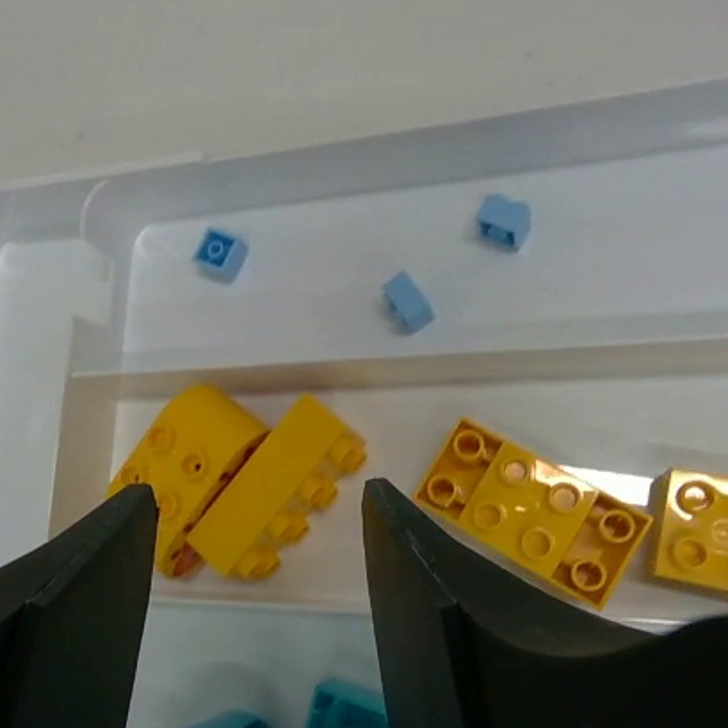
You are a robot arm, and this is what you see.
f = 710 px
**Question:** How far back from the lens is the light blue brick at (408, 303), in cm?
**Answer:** 24.4 centimeters

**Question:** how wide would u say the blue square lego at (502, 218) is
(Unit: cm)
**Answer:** 1.9 centimeters

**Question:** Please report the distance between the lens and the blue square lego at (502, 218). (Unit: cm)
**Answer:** 24.0 centimeters

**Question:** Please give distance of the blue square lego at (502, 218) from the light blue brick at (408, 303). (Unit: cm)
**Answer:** 4.3 centimeters

